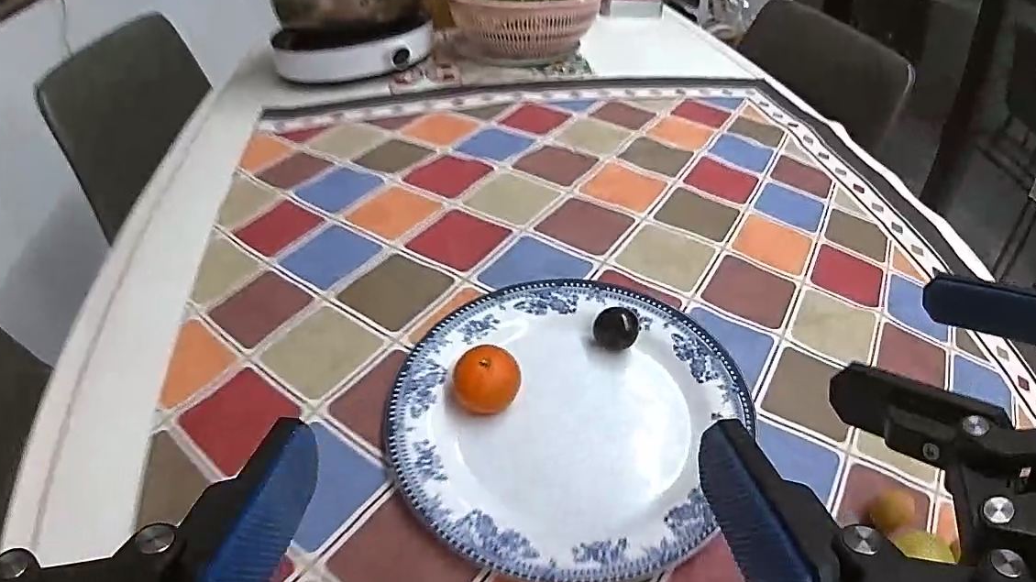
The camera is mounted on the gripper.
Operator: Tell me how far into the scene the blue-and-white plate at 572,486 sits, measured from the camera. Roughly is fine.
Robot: Seen from the camera, the blue-and-white plate at 572,486 lies at a depth of 30 centimeters.
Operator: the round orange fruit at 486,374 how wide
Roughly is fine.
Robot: The real width of the round orange fruit at 486,374 is roughly 4 centimeters.
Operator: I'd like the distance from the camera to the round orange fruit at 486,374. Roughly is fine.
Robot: From where the picture was taken, the round orange fruit at 486,374 is about 32 centimeters away.
